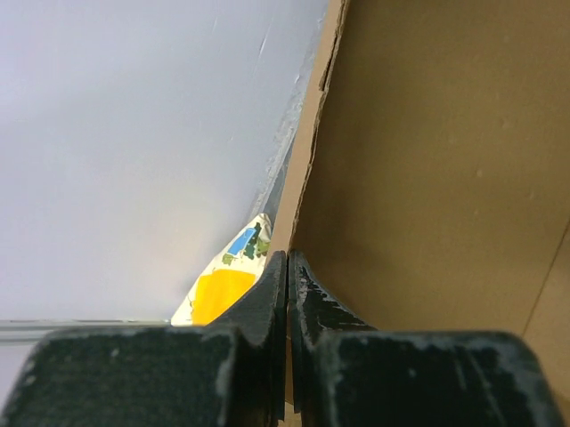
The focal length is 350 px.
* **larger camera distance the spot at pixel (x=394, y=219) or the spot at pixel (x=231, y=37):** the spot at pixel (x=231, y=37)
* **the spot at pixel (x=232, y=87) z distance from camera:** 49.6 centimetres
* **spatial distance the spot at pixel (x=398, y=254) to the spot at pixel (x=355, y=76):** 9.4 centimetres
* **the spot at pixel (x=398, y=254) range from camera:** 18.5 centimetres
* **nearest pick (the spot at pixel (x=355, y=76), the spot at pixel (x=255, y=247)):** the spot at pixel (x=355, y=76)
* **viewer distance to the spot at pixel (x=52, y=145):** 47.0 centimetres
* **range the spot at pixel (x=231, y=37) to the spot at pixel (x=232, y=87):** 6.5 centimetres
